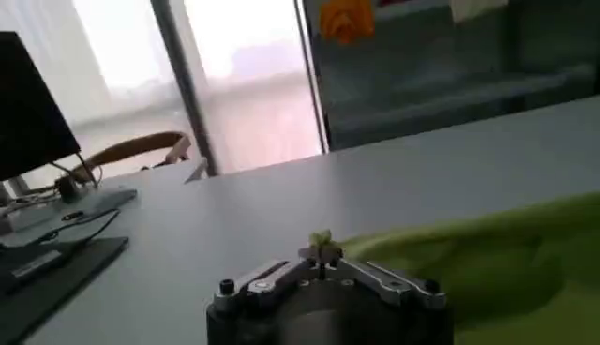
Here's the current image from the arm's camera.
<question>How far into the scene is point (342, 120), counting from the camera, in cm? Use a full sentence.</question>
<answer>Point (342, 120) sits 120.3 centimetres from the camera.</answer>
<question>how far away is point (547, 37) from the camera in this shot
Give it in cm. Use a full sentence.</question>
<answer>The range from the camera to point (547, 37) is 121.9 centimetres.</answer>
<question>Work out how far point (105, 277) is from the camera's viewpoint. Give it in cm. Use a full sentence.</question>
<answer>The camera is separated from point (105, 277) by 38.8 centimetres.</answer>
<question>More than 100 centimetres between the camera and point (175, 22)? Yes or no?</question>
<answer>yes</answer>
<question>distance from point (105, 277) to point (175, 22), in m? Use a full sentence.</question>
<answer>A straight line from point (105, 277) to point (175, 22) would be 1.577 metres long.</answer>
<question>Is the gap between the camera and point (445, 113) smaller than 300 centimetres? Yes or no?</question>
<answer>yes</answer>
